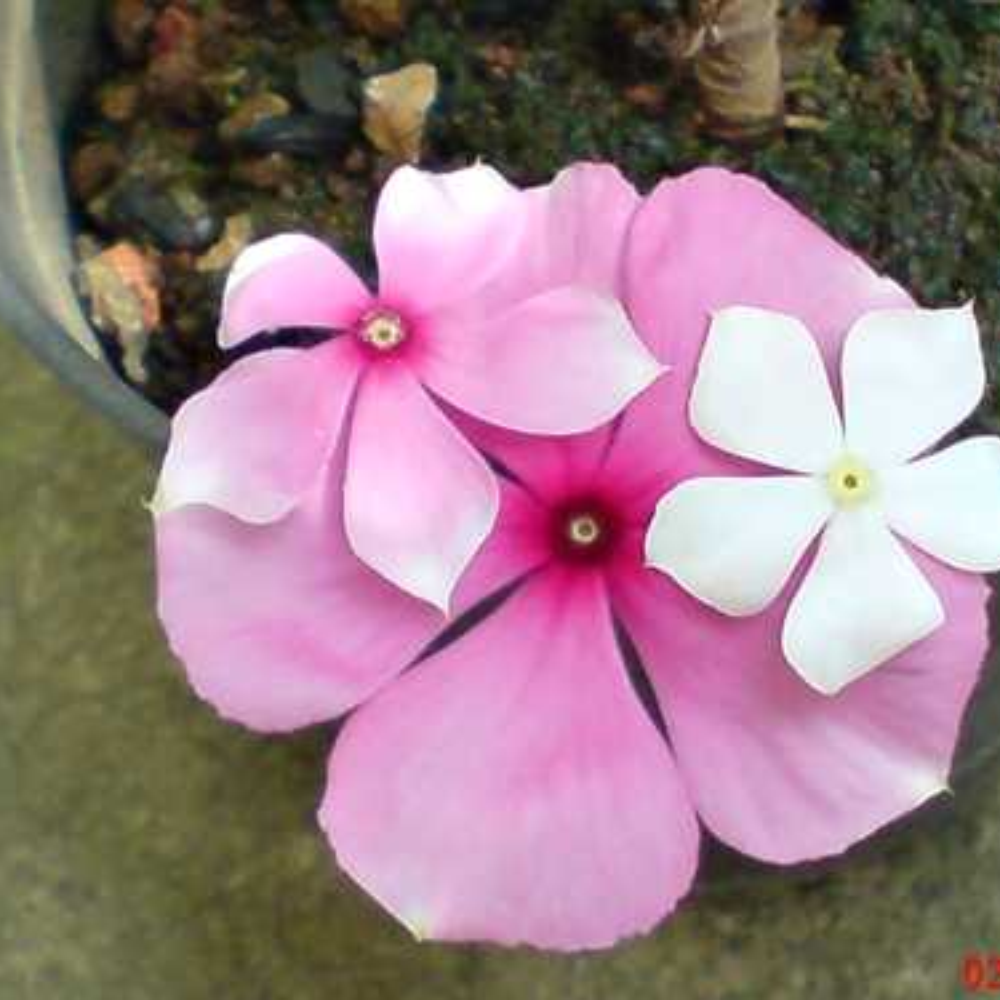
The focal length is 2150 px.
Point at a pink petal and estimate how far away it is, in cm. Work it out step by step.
Position in the image: (516, 785)
Endpoints: (441, 937), (598, 577)
Size in pixels = sqrt((598 - 441)^2 + (937 - 577)^2) = 393 px
True size: about 2.2 cm
Distance = focal length * true size / size in pixels = 2150 * 2.2 / 393 = 12.0 cm
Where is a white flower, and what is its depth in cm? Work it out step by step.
Position in the image: (844, 484)
Endpoints: (785, 649), (934, 313)
Size in pixels = sqrt((934 - 785)^2 + (649 - 313)^2) = 368 px
True size: about 2.0 cm
Distance = focal length * true size / size in pixels = 2150 * 2.0 / 368 = 11.7 cm
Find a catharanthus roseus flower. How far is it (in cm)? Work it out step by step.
Position in the image: (572, 585)
Endpoints: (364, 881), (836, 249)
Size in pixels = sqrt((836 - 364)^2 + (881 - 249)^2) = 789 px
True size: about 4.4 cm
Distance = focal length * true size / size in pixels = 2150 * 4.4 / 789 = 12.0 cm
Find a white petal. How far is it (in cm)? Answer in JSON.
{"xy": [857, 604], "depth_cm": 11.6}
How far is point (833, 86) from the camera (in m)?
0.16
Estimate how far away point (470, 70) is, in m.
0.16
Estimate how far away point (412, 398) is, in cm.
12.0
